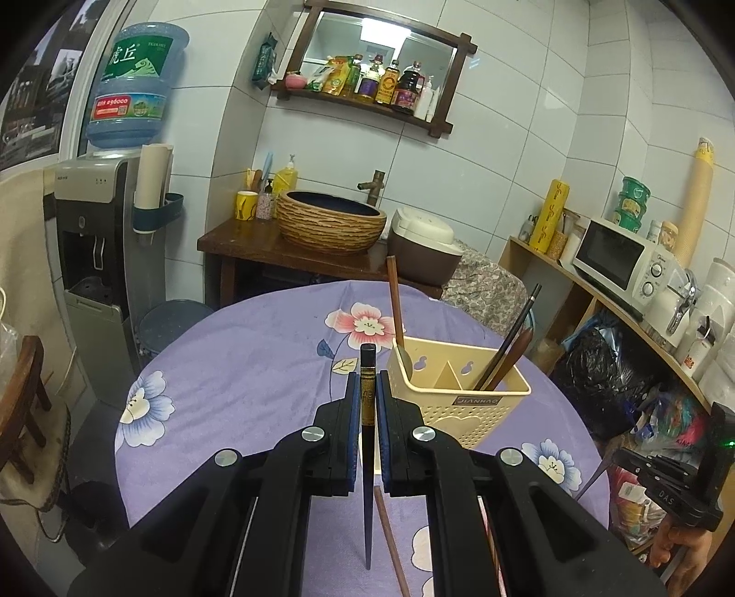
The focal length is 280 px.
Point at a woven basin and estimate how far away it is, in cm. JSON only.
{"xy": [320, 222], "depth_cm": 78.6}
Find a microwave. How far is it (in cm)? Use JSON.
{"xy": [603, 264], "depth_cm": 80.1}
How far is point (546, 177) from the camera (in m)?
1.144
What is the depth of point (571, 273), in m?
0.888
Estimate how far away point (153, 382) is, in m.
0.278
